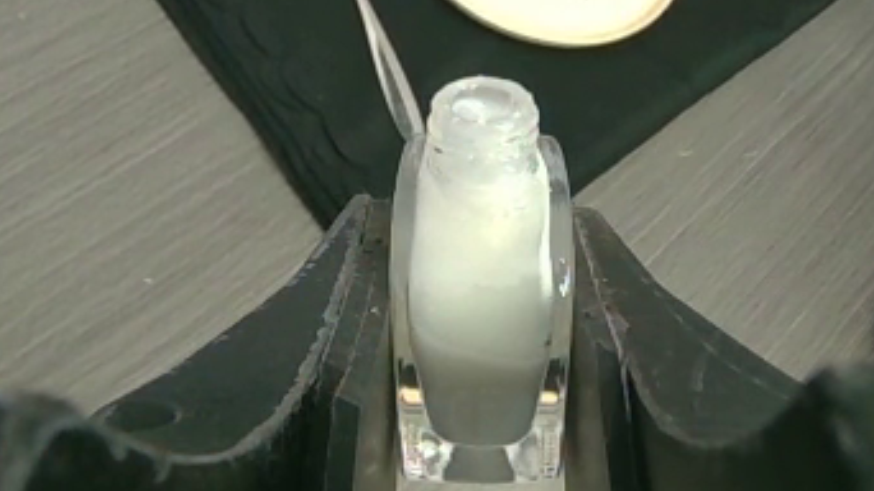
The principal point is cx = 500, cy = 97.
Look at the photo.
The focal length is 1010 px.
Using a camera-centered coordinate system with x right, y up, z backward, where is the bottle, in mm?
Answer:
(-2, -11, -111)
